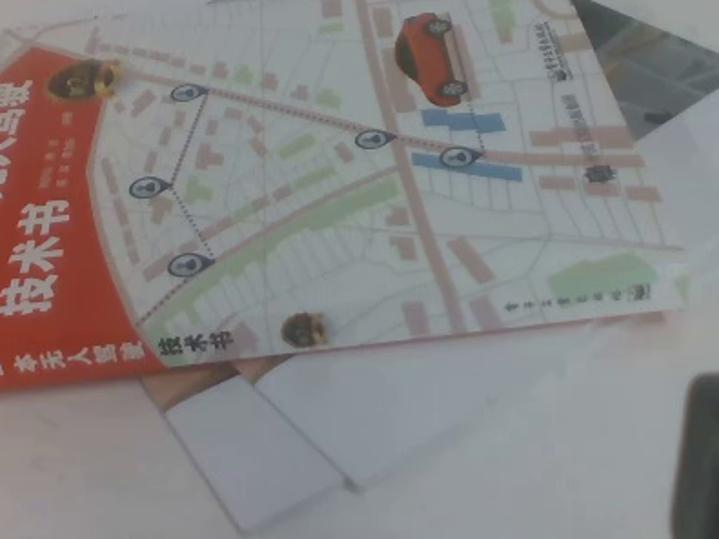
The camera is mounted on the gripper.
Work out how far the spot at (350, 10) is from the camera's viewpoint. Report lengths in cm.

41.6

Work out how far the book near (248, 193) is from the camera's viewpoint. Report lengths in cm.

33.8

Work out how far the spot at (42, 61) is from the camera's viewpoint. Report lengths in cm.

40.6

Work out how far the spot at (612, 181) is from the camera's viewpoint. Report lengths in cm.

32.7

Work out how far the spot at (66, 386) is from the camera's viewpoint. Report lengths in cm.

31.1

